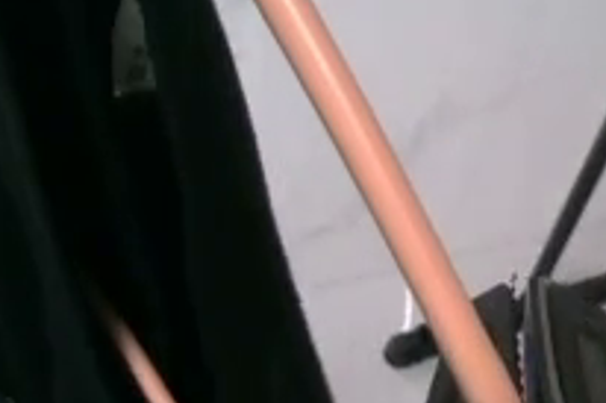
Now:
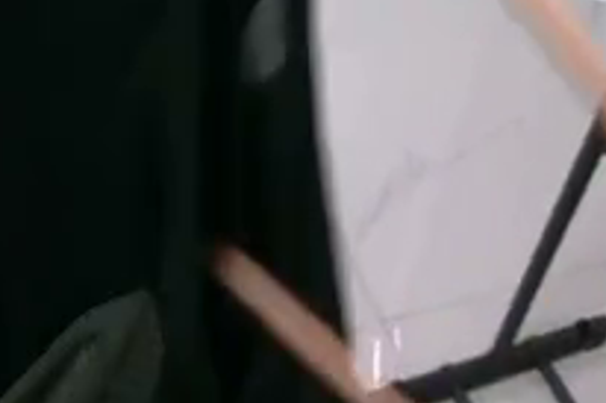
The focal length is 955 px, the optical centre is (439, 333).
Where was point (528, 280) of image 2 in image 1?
[561, 225]
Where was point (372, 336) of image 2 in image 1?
[400, 280]
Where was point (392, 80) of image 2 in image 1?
[432, 21]
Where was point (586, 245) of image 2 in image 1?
out of view
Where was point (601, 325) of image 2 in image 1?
out of view
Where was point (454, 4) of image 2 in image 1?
out of view
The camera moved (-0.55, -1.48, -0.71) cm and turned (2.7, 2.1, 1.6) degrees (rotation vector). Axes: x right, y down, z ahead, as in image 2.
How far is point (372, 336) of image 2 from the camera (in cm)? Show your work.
Same point in image 1: (400, 280)
Lens distortion: small
Without the rotation = (400, 280) rotated by (-2.7, -2.1, -1.6) degrees = (364, 327)
Shift in y = 327 - 336 = -9 px, too small to triangulate
Depth by eye ≈ 134.8 cm
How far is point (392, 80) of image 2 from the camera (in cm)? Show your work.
Same point in image 1: (432, 21)
Lens distortion: small
Without the rotation = (432, 21) rotated by (-2.7, -2.1, -1.6) degrees = (389, 71)
Shift in y = 71 - 80 = -9 px, too small to triangulate
Depth by eye ≈ 163.0 cm
